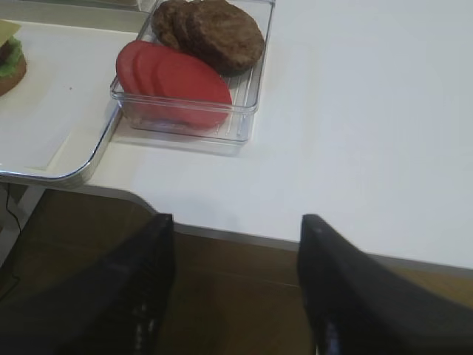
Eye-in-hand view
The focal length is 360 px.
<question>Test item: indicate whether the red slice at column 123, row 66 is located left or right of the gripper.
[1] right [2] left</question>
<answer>2</answer>
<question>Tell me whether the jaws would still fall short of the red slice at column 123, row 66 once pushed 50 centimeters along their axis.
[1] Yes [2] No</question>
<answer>2</answer>
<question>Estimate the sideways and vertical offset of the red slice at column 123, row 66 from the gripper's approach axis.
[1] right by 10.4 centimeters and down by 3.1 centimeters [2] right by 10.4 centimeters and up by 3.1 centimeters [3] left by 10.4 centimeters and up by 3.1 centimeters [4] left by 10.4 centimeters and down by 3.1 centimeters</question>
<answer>3</answer>
